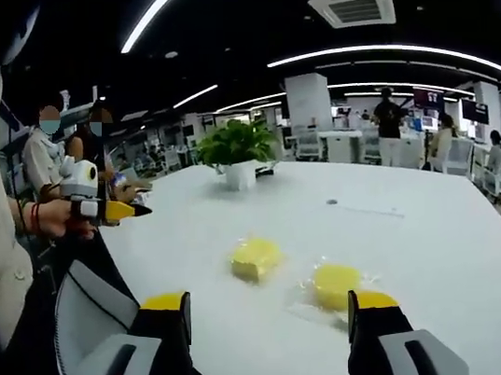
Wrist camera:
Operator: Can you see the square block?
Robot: Yes
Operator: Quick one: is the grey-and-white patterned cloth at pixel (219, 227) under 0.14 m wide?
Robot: Grey-and-white patterned cloth not found
